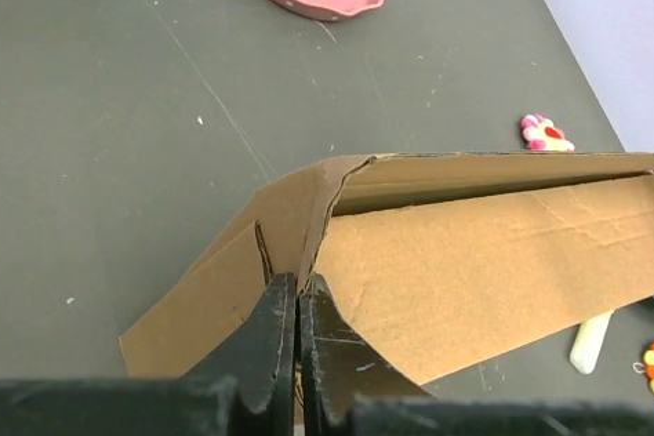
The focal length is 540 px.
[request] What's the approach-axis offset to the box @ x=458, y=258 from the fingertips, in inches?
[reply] 1.6 in
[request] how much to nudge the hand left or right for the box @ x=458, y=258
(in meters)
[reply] right 0.061 m
